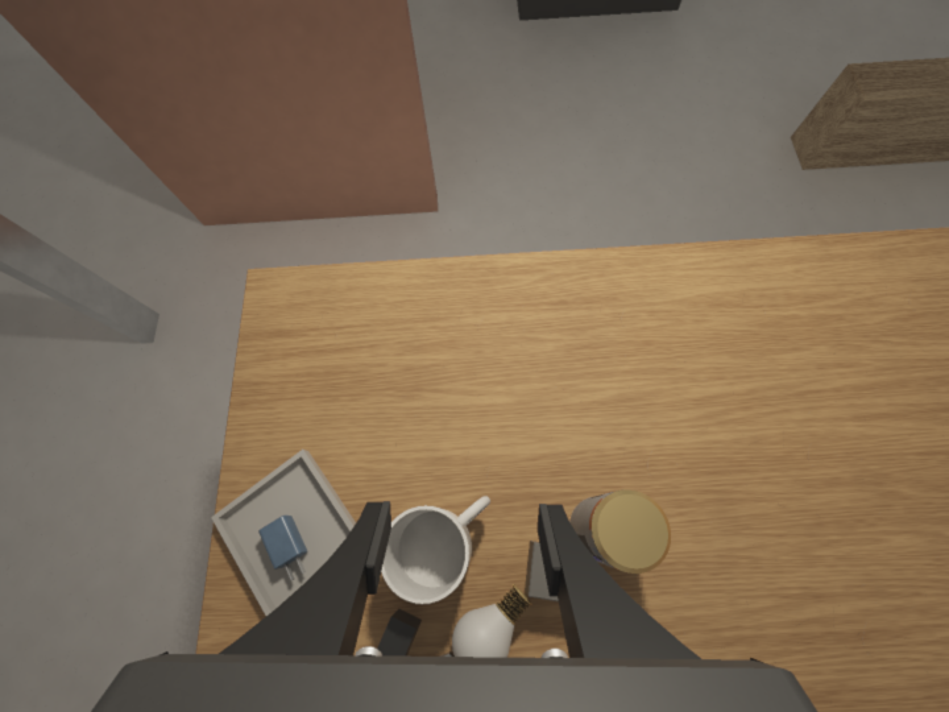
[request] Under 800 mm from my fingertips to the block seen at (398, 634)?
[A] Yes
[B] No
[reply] A
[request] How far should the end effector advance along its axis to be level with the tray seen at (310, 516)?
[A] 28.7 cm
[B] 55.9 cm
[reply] A
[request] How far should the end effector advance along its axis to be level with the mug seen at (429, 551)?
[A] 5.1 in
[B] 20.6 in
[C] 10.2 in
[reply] C
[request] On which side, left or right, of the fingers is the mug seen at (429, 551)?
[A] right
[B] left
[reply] B
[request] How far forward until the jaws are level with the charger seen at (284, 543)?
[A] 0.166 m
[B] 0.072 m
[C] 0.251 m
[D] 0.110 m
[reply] C
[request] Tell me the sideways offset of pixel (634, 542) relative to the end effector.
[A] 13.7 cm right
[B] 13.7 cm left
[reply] A
